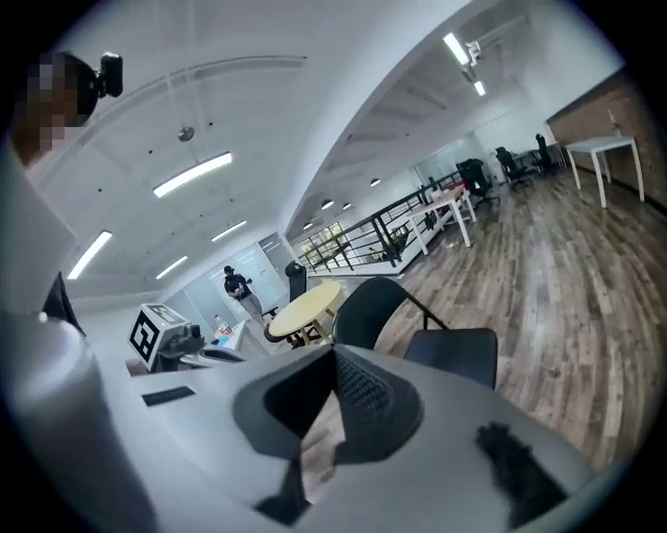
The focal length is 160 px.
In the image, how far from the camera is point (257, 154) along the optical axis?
3.012 meters

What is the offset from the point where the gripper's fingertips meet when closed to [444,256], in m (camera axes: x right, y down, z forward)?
(1.563, -0.216, 1.915)

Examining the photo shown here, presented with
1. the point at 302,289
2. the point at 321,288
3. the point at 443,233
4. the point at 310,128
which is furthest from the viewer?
the point at 443,233

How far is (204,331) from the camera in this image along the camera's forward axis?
421.3 centimetres

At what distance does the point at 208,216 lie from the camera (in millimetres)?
4060

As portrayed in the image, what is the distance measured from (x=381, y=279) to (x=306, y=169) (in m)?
2.891

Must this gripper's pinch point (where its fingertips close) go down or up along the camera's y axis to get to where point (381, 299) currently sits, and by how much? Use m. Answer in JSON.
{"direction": "down", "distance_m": 0.081}

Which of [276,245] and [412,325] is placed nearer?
[412,325]

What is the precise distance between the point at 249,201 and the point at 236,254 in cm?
196.9

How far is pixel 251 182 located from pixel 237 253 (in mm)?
2529

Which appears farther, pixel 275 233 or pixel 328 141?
pixel 275 233

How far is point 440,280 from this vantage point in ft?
5.306

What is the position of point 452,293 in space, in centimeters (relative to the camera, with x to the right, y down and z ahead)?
(113.2, 24.9, 132.7)

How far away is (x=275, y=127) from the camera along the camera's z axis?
2353mm

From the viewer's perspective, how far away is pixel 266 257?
5.519 m

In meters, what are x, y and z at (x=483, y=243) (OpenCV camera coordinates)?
(1.990, -0.339, 1.674)

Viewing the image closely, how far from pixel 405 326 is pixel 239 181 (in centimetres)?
499.8

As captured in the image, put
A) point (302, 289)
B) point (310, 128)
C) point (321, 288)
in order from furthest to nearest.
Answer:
point (310, 128) > point (302, 289) > point (321, 288)

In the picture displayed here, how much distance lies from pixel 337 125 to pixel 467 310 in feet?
8.313

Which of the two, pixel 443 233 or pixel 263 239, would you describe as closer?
pixel 443 233

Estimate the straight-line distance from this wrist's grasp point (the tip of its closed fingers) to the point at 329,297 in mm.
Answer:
851

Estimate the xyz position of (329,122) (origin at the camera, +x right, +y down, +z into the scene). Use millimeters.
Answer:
(-104, -1972, 1666)

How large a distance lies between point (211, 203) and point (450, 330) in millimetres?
5637

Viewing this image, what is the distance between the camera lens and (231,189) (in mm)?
3731

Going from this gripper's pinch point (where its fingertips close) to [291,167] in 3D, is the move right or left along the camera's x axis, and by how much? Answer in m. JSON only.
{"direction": "left", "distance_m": 0.997}

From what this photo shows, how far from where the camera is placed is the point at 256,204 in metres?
5.211

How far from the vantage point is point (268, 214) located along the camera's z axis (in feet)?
18.377
